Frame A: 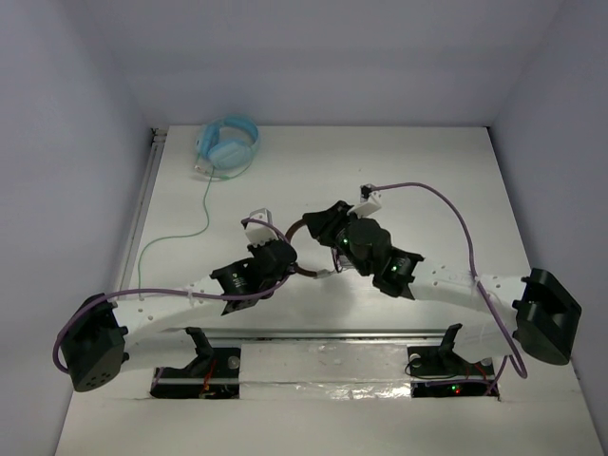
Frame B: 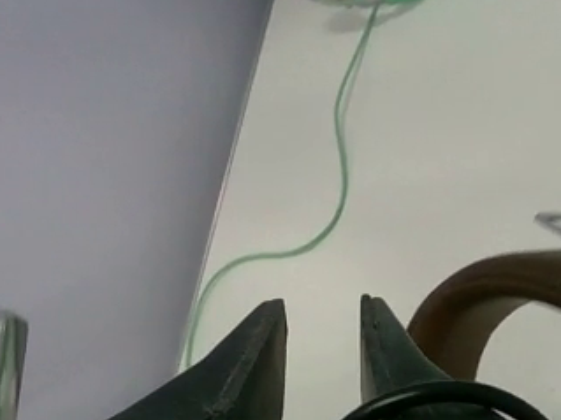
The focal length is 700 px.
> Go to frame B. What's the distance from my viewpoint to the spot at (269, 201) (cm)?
61.1 centimetres
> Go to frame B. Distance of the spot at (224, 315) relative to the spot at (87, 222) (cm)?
17.1 centimetres
